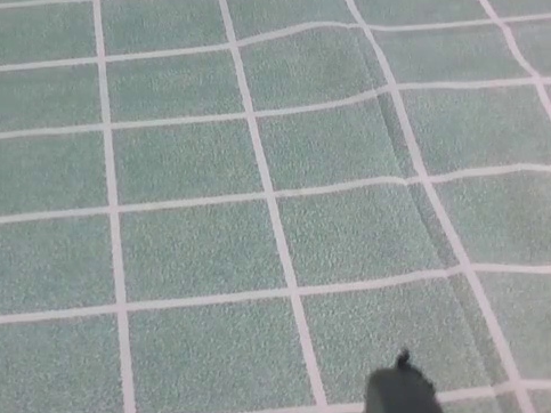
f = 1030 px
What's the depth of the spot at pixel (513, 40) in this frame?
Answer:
0.382m
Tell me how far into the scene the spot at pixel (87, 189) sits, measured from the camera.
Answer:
0.321m
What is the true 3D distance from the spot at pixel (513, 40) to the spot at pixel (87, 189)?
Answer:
0.163m
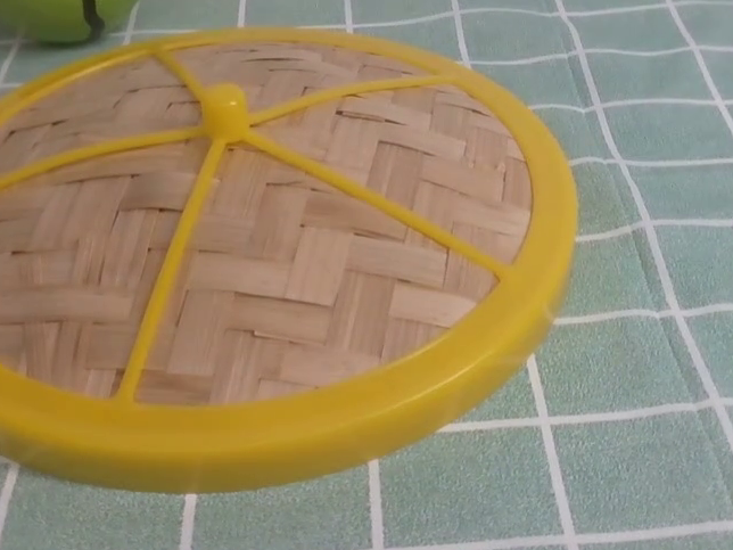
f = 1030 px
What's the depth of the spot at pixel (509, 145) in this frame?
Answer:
0.353m
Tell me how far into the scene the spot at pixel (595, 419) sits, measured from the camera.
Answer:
0.285m
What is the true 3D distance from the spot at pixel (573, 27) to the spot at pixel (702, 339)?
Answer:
0.196m
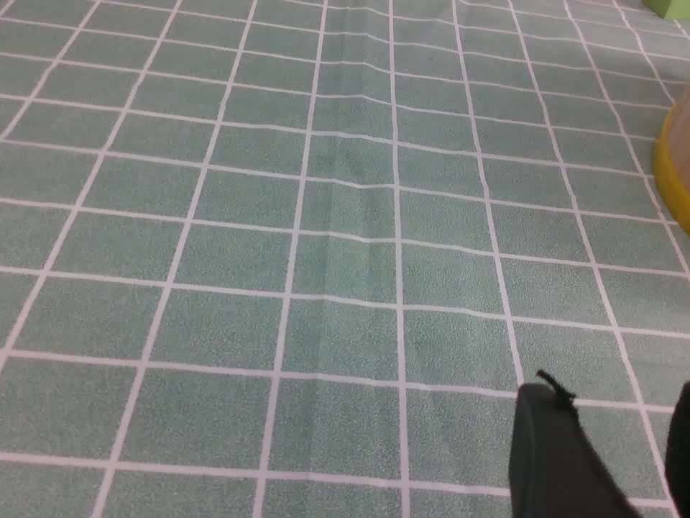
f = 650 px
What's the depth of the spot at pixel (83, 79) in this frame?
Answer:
0.369m
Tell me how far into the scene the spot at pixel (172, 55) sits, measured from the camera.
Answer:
0.402m
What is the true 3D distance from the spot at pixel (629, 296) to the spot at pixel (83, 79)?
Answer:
0.311m
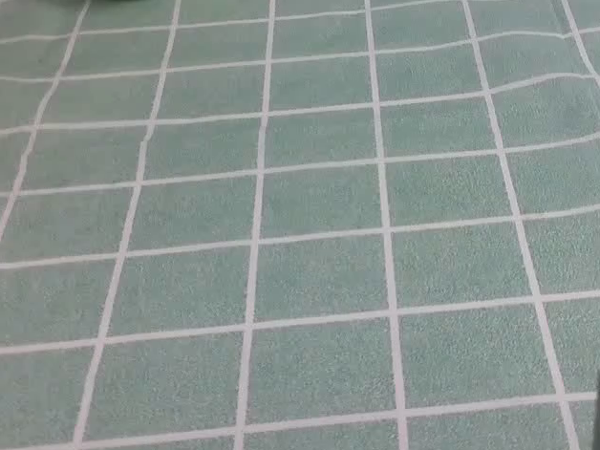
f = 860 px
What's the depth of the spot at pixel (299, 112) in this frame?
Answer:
0.378m
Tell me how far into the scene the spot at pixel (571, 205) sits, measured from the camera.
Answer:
0.312m
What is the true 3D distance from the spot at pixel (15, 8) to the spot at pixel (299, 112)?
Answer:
0.191m
